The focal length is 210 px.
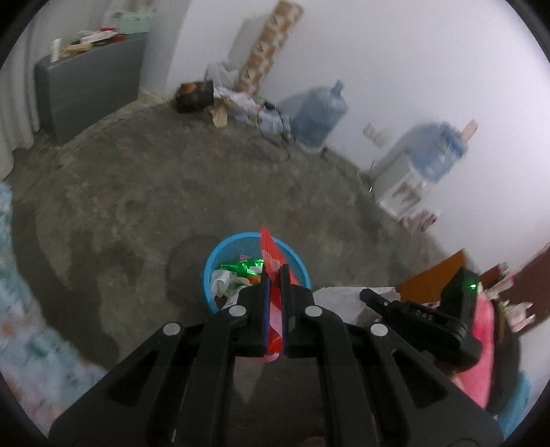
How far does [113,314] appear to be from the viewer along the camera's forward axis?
415 millimetres

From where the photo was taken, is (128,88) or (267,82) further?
(267,82)

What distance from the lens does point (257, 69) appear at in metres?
1.077

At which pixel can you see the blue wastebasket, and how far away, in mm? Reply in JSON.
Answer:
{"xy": [211, 265], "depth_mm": 421}

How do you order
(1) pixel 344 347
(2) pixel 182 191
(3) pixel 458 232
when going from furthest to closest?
(3) pixel 458 232 > (2) pixel 182 191 > (1) pixel 344 347

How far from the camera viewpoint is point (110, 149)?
669mm

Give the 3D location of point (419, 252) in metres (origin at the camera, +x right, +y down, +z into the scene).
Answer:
(1.076, 0.249, 1.311)

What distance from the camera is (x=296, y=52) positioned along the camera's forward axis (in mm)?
1030

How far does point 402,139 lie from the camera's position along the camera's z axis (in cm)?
120.2

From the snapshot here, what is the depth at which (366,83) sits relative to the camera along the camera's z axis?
3.422 ft

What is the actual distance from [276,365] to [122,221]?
0.681 m

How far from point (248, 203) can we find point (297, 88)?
0.919m

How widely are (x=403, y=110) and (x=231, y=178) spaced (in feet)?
3.825

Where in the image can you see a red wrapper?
(270,251)

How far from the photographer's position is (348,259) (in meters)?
0.925

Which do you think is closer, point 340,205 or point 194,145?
point 194,145

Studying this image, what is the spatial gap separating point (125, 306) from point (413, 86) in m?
1.740

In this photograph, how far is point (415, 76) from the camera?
86.2 cm

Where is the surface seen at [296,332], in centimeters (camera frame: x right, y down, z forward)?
(0.8, 4.2, 7.1)
